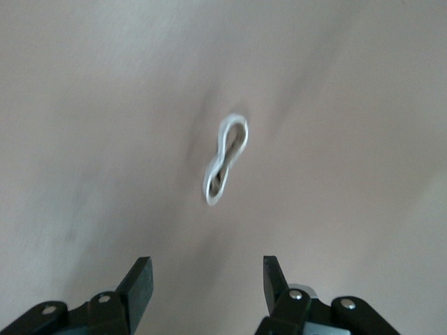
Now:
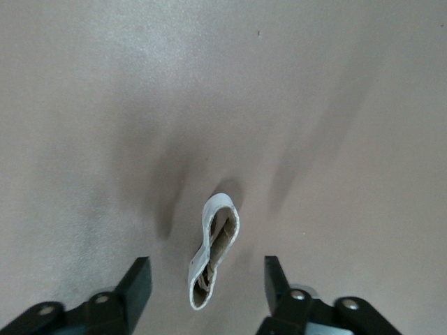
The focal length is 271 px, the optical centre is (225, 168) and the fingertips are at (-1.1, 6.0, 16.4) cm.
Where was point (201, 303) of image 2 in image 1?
[214, 195]
